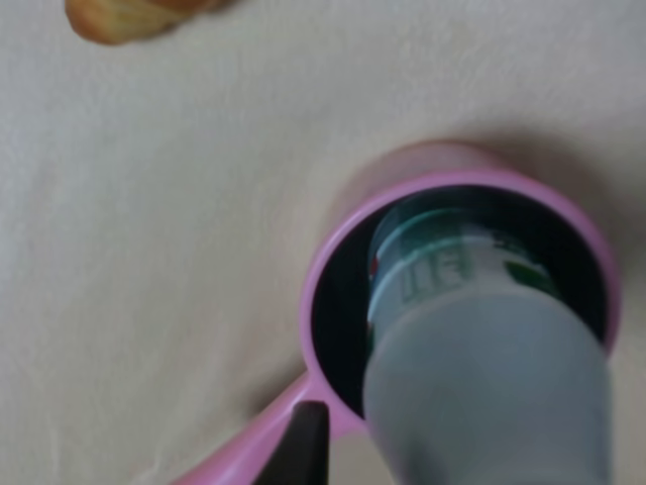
**Question:** Looking from the camera, how much further away is the spot at (x=511, y=49) than the drink bottle located at (x=474, y=334), in millimetres? No need to be exact. Spell it out.
**Answer:** Sixty-eight millimetres

**Question:** camera to the spot at (x=185, y=351) distance pls
Give it in millimetres. No need to be exact. Spell it out.
**Answer:** Two hundred twenty-six millimetres

**Question:** How much more remote from the camera is the spot at (x=171, y=288) than the spot at (x=304, y=18), in millimetres? No need to be exact. Spell it out.
**Answer:** Thirty-eight millimetres

**Question:** Estimate, in the real 3D scene, the distance from the drink bottle located at (x=474, y=334) to the spot at (x=34, y=71). Give it in millimetres. No need to be exact. Spell it out.
**Answer:** One hundred sixty millimetres

